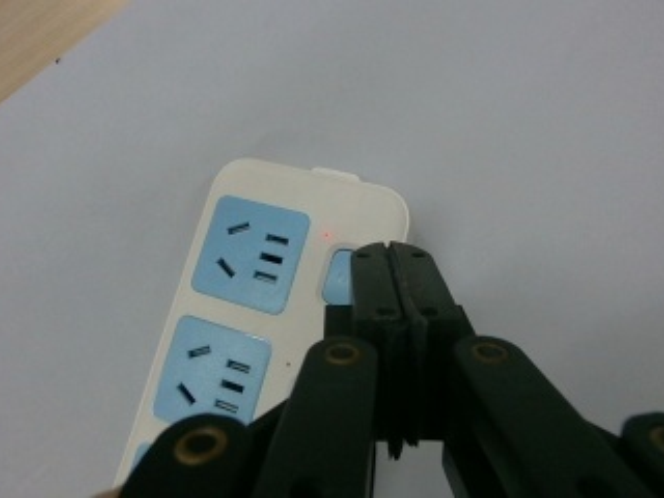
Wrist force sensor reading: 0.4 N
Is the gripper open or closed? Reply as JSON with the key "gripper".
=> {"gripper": "closed"}
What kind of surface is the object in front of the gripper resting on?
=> It is resting on a plain, smooth, pale grey surface.
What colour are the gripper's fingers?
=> Black
Estimate how far from the lens the small blue switch @ (x=335, y=277) is. Measure in mm.
=> about 141 millimetres
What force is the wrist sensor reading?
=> The wrist force sensor reads 0.4 N.
